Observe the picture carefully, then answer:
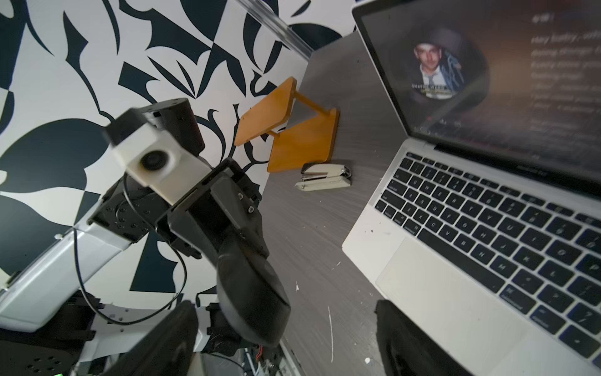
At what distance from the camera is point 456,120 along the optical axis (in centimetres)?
24.5

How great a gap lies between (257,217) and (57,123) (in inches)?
24.08

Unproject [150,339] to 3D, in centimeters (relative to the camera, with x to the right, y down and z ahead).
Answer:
(-4.6, 4.7, 7.0)

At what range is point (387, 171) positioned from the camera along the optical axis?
0.366m

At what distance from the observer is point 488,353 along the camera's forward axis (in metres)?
0.216

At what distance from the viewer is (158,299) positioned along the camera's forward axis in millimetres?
700

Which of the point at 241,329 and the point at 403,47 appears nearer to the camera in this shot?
the point at 241,329

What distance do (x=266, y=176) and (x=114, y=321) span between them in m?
0.559

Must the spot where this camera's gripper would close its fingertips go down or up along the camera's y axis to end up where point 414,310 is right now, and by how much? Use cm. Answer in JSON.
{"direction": "down", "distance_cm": 9.9}

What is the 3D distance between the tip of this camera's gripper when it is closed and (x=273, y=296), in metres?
0.035

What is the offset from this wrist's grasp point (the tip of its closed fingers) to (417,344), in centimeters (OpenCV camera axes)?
(4.0, -0.5, -2.9)

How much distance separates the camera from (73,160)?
20.74 inches

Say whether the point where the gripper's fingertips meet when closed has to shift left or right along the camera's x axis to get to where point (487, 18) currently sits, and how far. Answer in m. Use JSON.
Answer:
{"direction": "right", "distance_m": 0.144}

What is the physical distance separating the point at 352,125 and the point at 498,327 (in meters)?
0.378

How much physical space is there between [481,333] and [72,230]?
500mm

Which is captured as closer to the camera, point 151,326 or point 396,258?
point 396,258

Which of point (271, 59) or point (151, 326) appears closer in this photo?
point (151, 326)

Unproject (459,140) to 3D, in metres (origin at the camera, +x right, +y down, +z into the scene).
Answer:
(0.216, -0.058, 0.265)

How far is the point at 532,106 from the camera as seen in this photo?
0.566ft

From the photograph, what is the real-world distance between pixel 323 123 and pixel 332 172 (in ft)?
0.528

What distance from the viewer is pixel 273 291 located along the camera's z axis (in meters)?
0.130

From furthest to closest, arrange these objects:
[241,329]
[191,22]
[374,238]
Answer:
[191,22], [374,238], [241,329]

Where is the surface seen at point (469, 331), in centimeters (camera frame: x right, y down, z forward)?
(19.9, 14.6, 23.2)

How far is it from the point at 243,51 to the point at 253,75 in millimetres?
68

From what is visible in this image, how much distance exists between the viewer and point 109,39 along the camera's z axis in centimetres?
51.1

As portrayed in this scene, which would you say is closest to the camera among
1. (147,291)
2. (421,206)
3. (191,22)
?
(421,206)

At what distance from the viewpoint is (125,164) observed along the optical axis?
139mm
